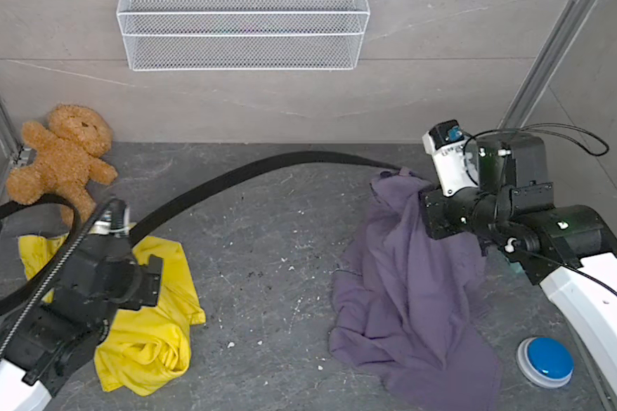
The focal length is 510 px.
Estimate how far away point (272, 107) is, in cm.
118.4
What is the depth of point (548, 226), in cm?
49.8
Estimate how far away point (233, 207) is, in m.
1.12
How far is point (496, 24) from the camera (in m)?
1.03
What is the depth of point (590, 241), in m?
0.49
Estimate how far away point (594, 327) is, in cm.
46.4
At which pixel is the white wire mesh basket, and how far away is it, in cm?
(153, 23), 91.0 cm
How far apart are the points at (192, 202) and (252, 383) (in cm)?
34.2
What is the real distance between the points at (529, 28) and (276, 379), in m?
0.85
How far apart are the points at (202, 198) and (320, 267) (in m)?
0.27
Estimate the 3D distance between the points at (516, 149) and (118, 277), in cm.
44.7
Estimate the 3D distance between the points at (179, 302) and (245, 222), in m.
0.23
